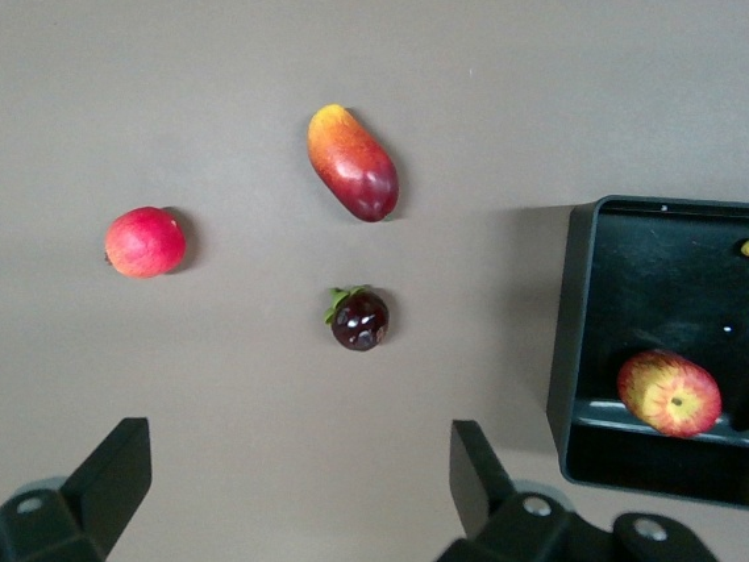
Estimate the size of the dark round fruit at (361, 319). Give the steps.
Actual size ≈ 5.8 cm
Edges: (339, 342), (381, 300)
Apparent size = √((381 - 339)² + (342 - 300)²) = 59 px
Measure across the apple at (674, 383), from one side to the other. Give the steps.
Actual size ≈ 6.5 cm
Edges: (650, 425), (688, 360)
Apparent size = √((688 - 650)² + (425 - 360)²) = 75 px
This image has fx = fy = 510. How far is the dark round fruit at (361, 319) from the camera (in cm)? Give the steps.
Distance from the camera = focal length × actual size / apparent size = 510 × 5.8 / 59 = 50.1 cm
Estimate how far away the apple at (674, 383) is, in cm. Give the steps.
Distance from the camera = focal length × actual size / apparent size = 510 × 6.5 / 75 = 44.2 cm
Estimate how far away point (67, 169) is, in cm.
59.3
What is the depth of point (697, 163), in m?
0.467
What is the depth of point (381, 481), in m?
0.567
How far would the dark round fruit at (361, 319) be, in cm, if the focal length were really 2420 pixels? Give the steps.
Distance from the camera = focal length × actual size / apparent size = 2420 × 5.8 / 59 = 237.9 cm
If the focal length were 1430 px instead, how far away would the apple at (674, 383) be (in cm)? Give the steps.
Distance from the camera = focal length × actual size / apparent size = 1430 × 6.5 / 75 = 123.9 cm
